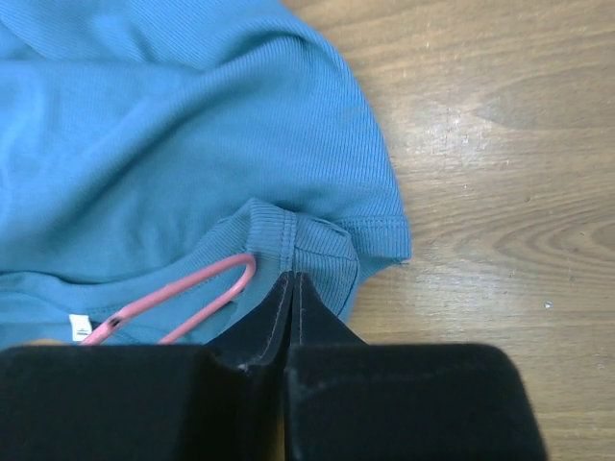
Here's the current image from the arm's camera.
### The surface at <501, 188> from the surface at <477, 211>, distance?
About 1.6 cm.

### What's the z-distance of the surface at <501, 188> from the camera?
18.9 cm.

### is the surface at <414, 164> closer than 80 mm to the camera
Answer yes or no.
No

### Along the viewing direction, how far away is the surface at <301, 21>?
Roughly 16.6 cm from the viewpoint.

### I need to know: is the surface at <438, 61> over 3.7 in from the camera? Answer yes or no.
Yes

